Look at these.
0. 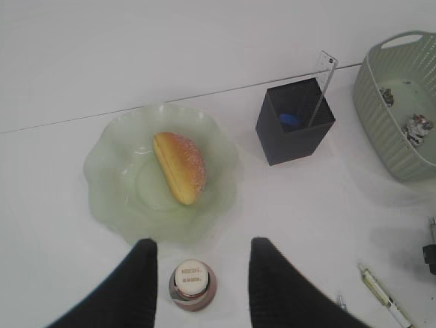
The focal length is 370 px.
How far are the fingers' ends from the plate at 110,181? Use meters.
0.430
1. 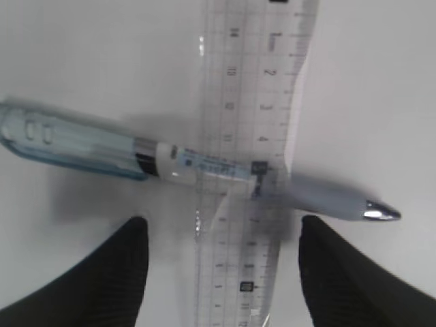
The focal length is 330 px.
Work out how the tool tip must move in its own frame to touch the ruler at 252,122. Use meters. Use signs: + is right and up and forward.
(0.008, 0.044, 0.000)
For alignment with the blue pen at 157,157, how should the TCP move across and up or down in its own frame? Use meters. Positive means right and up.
(-0.021, 0.034)
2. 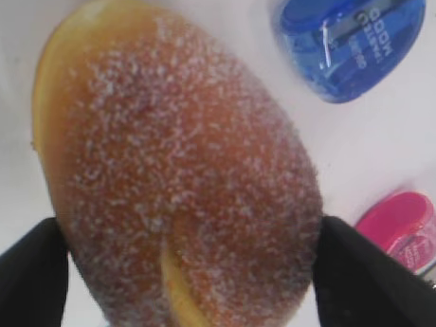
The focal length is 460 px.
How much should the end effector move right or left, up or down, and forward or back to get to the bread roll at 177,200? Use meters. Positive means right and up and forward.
(-0.003, 0.025, -0.018)
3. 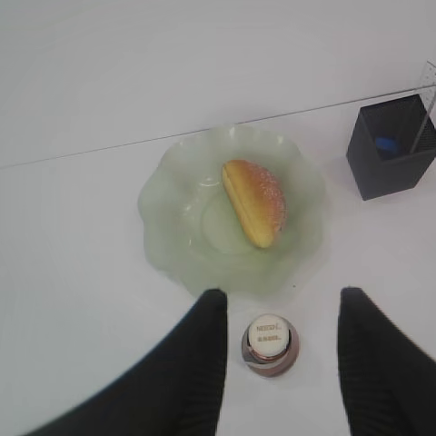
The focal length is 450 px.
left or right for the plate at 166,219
left
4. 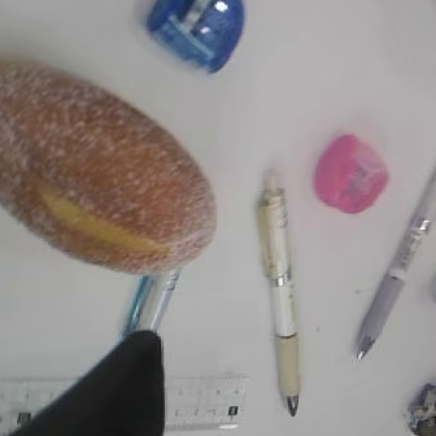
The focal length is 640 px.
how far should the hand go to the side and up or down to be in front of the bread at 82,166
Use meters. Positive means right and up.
(-0.078, 0.007)
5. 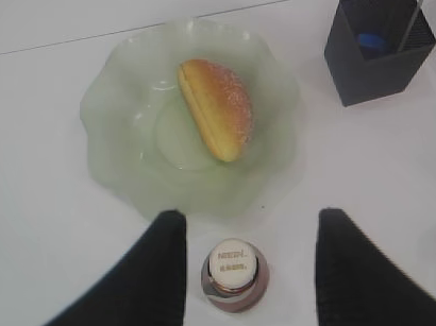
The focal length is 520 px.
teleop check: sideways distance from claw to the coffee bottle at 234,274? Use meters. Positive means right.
-0.009
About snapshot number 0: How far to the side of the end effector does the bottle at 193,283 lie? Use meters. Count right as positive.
-0.008
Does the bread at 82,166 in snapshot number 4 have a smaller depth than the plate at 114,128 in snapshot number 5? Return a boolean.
true
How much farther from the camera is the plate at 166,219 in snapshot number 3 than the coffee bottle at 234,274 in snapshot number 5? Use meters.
0.177
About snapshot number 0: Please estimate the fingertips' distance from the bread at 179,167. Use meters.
0.386
